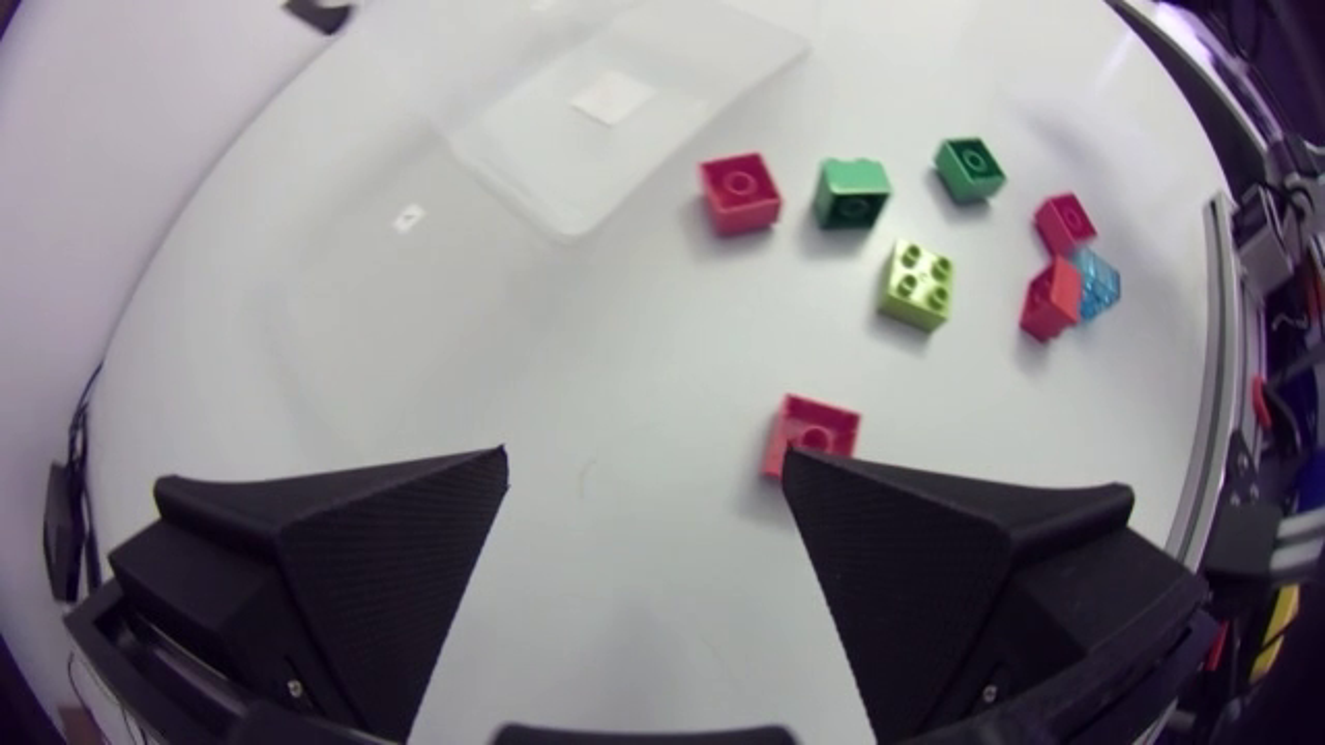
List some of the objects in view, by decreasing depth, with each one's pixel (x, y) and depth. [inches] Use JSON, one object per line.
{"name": "clear plastic container", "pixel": [562, 108], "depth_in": 10.5}
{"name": "red toy block", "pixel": [740, 193], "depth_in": 8.0}
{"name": "lime green toy block", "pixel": [967, 168], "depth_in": 7.9}
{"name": "lime green toy block", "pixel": [854, 193], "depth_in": 7.4}
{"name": "red toy block", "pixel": [804, 423], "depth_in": 7.3}
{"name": "lime green toy block", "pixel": [916, 290], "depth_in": 7.0}

